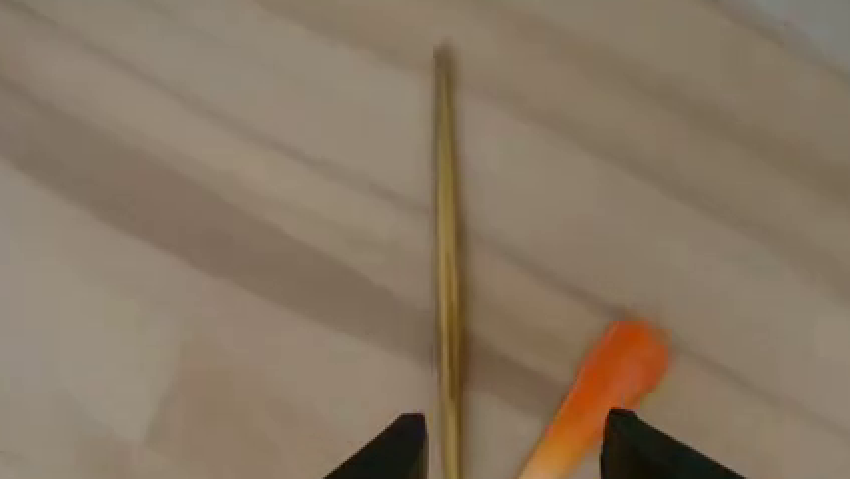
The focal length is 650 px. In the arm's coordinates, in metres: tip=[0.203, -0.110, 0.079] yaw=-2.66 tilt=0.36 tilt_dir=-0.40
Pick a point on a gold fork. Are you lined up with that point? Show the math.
Gold fork: pixel (447, 342)
Spot straight below the gripper: (563, 361)
Error right in the image ~ -0.035 m
Error up in the image ~ 0.005 m
Image right, in the arm's axes = (cos(yaw), sin(yaw)) = (cos(-2.66), sin(-2.66)) = (-0.886, -0.463)
Image up, in the arm's axes = (-sin(yaw), cos(yaw)) = (0.463, -0.886)
Move = error right * image right + error up * image up = -0.035 * (-0.886, -0.463) + 0.005 * (0.463, -0.886) = (0.033, 0.012) m
Target = tip + move = (0.203, -0.110) + (0.033, 0.012) = (0.236, -0.098) m
Length of the move = sqrt(0.033**2 + 0.012**2) = 0.035 m
Lined up (within 0.02 m)? 0.035 >= 0.02, so no
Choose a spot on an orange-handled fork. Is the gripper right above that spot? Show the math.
Orange-handled fork: pixel (569, 432)
Spot straight below the gripper: (563, 361)
Error right in the image ~ 0.002 m
Error up in the image ~ -0.022 m
Image right, in the arm's axes = (cos(yaw), sin(yaw)) = (cos(-2.66), sin(-2.66)) = (-0.886, -0.463)
Image up, in the arm's axes = (-sin(yaw), cos(yaw)) = (0.463, -0.886)
Move = error right * image right + error up * image up = 0.002 * (-0.886, -0.463) + (-0.022) * (0.463, -0.886) = (-0.012, 0.019) m
Target = tip + move = (0.203, -0.110) + (-0.012, 0.019) = (0.191, -0.091) m
Length of the move = sqrt((-0.012)**2 + 0.019**2) = 0.022 m
Lined up (within 0.02 m)? 0.022 >= 0.02, so no
